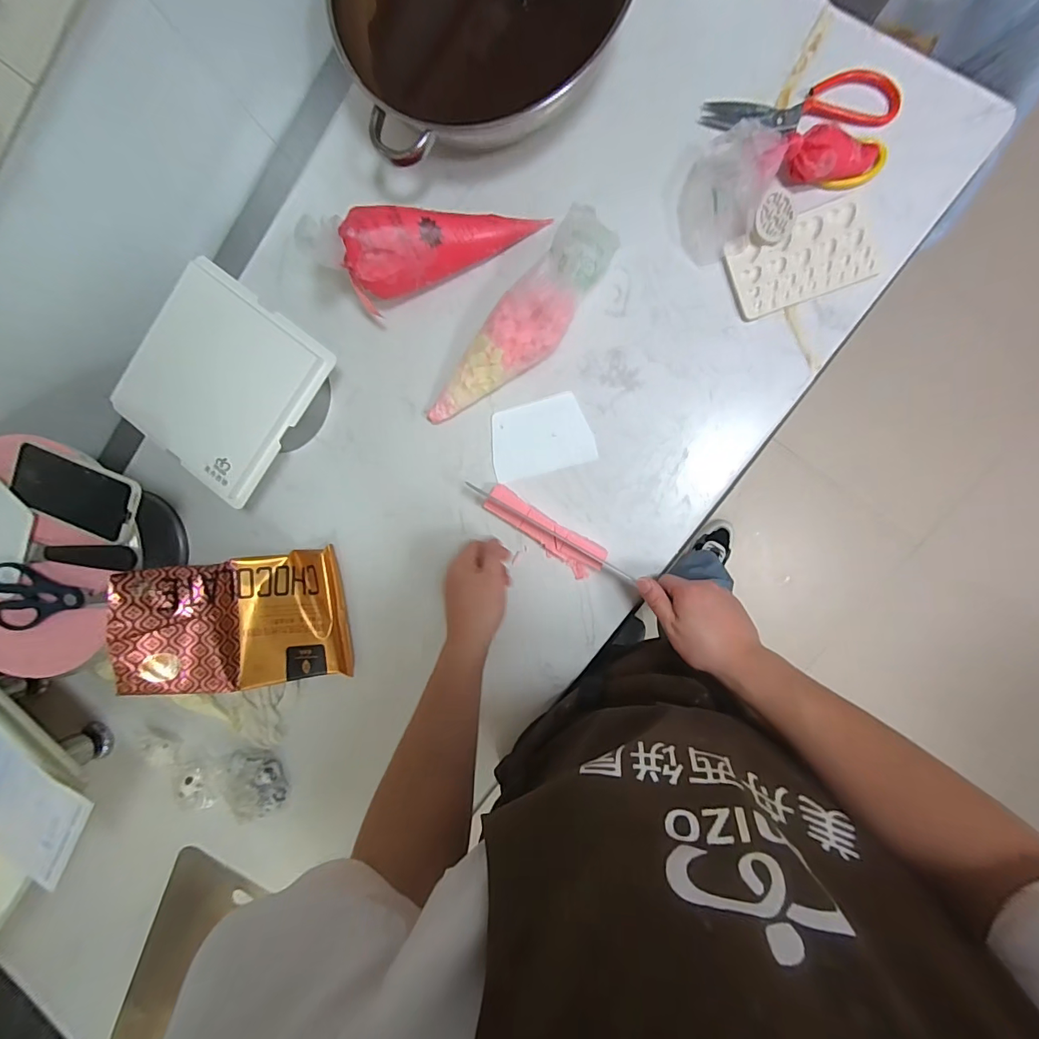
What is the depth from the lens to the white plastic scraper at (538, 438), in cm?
59.2
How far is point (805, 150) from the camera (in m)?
0.50
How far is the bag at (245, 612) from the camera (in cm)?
58.1
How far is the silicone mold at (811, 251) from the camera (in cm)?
51.9
